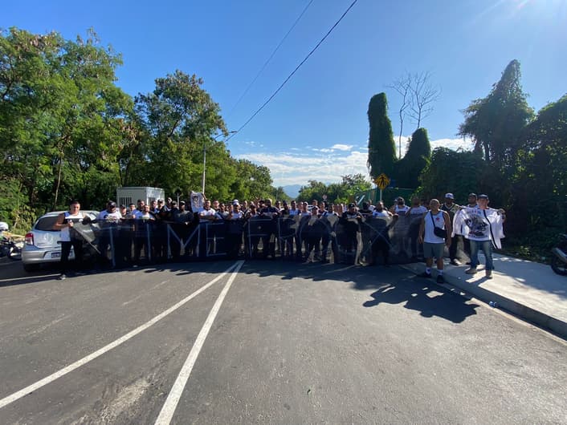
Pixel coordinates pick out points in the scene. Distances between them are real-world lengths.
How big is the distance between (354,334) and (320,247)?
17.2ft

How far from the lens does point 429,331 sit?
4.04 meters

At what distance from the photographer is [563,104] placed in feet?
33.8

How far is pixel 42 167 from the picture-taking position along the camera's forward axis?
14766mm

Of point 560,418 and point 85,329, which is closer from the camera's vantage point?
point 560,418

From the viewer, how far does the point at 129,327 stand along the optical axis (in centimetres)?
415

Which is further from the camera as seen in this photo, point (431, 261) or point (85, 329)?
point (431, 261)

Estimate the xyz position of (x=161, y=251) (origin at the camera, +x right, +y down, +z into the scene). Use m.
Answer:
(-3.79, 1.20, 8.99)

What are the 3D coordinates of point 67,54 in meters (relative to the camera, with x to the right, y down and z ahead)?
(-11.96, -8.80, 16.14)

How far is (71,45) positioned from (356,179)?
54.3 m

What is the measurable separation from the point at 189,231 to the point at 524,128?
13.4m

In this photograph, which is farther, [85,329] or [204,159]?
[204,159]

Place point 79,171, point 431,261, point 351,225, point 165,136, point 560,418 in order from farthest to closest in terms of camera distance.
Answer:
point 165,136 > point 79,171 > point 351,225 > point 431,261 > point 560,418

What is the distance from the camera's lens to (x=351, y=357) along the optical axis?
3338 mm

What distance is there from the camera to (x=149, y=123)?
26781 mm

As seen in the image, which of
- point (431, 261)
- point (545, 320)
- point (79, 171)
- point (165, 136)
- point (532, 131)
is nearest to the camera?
point (545, 320)

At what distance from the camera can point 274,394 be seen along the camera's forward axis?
2680mm

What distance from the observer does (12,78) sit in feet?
39.5

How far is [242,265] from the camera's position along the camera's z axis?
27.7 feet

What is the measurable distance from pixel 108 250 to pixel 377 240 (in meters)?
7.66

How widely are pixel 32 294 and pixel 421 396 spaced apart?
703cm

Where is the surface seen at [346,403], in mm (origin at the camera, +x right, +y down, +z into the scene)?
(554, 1685, 2559)

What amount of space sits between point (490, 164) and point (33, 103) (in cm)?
1992
